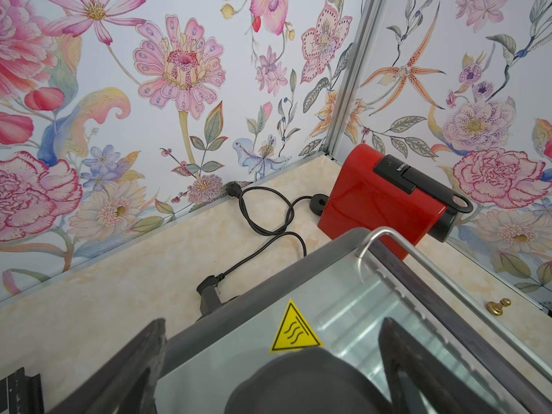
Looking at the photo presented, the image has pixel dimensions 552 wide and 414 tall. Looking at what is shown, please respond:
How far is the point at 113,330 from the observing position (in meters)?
0.368

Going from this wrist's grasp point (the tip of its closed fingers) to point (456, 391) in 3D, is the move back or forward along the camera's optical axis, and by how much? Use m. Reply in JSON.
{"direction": "back", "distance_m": 0.032}

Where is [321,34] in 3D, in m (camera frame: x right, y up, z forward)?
(0.105, 0.371, 0.526)

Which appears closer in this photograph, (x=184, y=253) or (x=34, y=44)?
(x=34, y=44)

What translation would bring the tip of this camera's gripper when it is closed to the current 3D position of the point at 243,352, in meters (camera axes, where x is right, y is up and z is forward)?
(-0.018, -0.029, 0.037)

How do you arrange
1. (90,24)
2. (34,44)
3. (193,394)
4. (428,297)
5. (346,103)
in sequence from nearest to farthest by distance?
(193,394), (428,297), (34,44), (90,24), (346,103)

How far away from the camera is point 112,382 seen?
6.4cm

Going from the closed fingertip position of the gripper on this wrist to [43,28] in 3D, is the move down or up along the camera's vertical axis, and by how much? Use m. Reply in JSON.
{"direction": "up", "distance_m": 0.235}

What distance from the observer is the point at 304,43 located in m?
0.508

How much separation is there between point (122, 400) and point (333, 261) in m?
0.141

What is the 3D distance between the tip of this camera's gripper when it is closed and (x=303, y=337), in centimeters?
5.4

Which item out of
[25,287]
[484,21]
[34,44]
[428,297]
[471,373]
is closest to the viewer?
[471,373]

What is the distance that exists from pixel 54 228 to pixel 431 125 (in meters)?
0.815

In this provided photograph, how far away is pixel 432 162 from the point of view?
613 mm

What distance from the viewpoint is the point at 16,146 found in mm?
292

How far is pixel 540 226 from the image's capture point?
50.4 cm

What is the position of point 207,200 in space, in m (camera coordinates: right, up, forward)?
(-0.173, 0.015, 0.588)

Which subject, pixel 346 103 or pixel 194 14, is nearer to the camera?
pixel 194 14

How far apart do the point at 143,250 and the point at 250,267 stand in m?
0.216

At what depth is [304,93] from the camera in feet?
1.966

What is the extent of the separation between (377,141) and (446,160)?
0.185m

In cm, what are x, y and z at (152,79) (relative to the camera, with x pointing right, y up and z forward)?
(-19.1, 18.4, 35.2)

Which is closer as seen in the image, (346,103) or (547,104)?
(547,104)

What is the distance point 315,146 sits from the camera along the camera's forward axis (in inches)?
31.09

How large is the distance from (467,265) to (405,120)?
0.366 metres

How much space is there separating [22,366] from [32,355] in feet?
0.045

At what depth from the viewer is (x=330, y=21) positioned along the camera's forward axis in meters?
0.522
